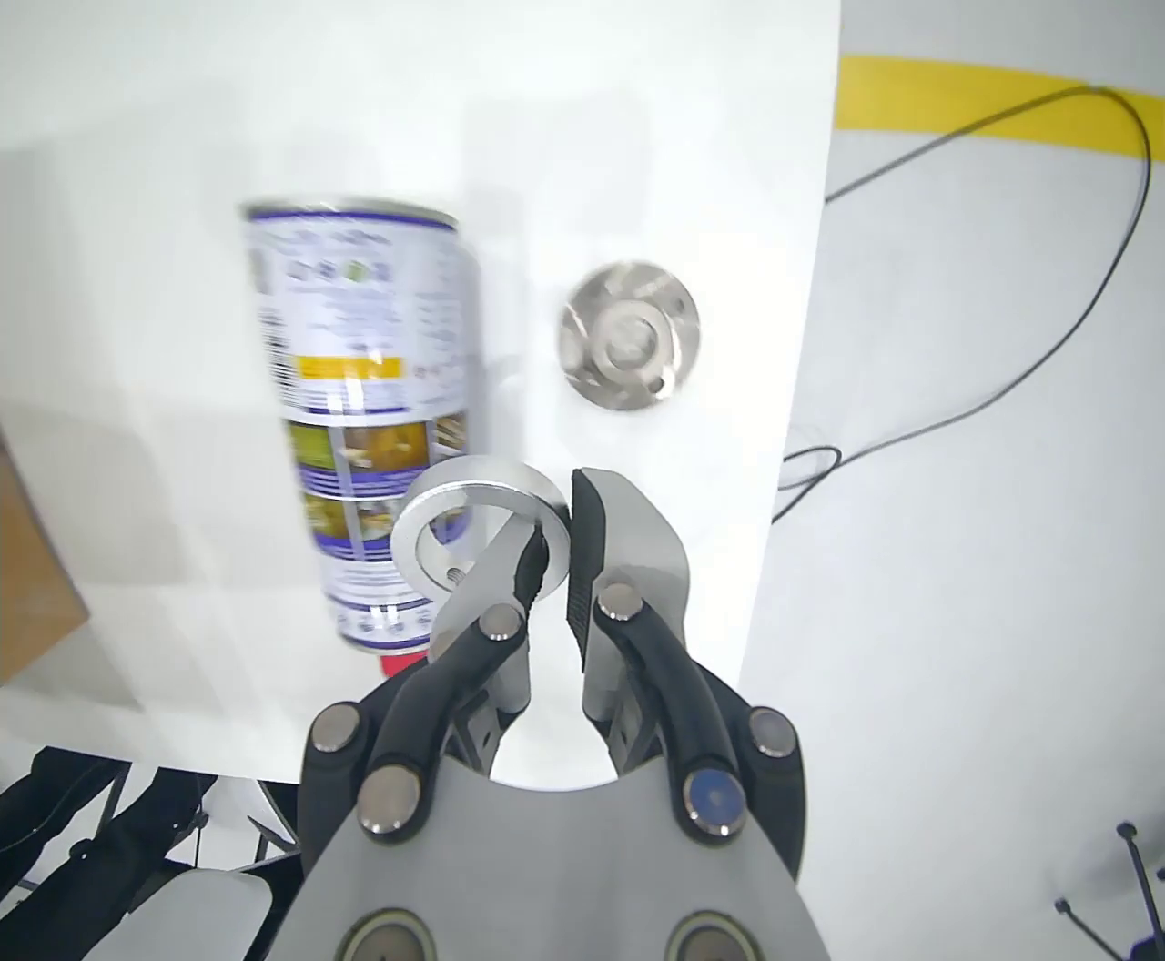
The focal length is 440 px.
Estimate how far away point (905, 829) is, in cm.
116.7
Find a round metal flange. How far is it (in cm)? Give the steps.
Location: (631, 334)
Opposite edges: (628, 262), (628, 411)
Span in the image = 411 − 262 = 149 px
Real span ≈ 5.8 cm
Distance from the camera = focal length × real span / span in the image = 440 × 5.8 / 149 = 17.1 cm
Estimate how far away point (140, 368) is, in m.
0.198
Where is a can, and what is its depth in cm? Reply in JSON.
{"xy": [363, 364], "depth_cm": 13.0}
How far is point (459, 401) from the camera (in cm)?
15.7
